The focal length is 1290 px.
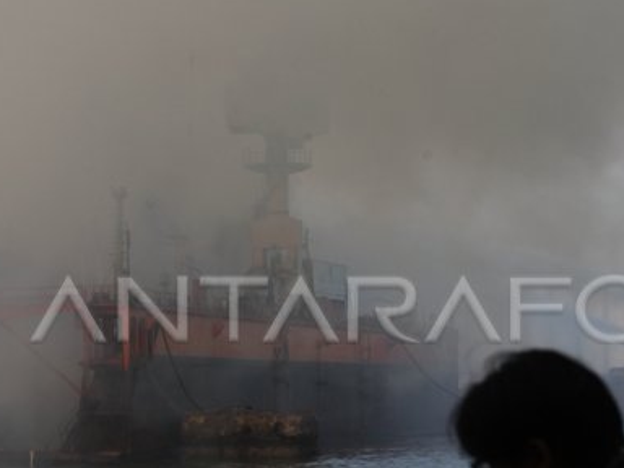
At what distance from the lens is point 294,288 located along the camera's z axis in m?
59.3

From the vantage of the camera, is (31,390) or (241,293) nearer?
(31,390)

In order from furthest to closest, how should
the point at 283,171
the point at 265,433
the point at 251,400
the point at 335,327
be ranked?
the point at 283,171 → the point at 335,327 → the point at 251,400 → the point at 265,433

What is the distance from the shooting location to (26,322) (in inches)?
1967

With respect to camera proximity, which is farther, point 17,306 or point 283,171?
point 283,171

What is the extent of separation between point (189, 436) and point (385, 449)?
9.35 metres

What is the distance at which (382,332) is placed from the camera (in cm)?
6431

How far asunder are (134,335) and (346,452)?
8.95 meters

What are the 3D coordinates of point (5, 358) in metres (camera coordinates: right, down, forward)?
(-12.42, 5.09, 53.29)

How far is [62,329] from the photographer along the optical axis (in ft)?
165

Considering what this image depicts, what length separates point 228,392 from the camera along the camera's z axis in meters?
50.7

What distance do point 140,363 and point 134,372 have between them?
58 centimetres

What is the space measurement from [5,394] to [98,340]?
1028 centimetres

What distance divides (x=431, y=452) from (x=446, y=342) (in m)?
24.4

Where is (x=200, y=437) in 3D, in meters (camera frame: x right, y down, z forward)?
(-3.72, 6.83, 43.16)

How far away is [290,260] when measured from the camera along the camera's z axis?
235ft

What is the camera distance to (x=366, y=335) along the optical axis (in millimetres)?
61941

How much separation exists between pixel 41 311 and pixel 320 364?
14.7m

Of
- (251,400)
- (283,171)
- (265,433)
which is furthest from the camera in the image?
(283,171)

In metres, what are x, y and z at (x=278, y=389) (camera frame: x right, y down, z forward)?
(-1.37, 6.37, 52.80)

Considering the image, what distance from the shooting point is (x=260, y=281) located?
6063 centimetres

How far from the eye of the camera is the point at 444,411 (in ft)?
221

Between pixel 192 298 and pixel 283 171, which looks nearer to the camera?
pixel 192 298
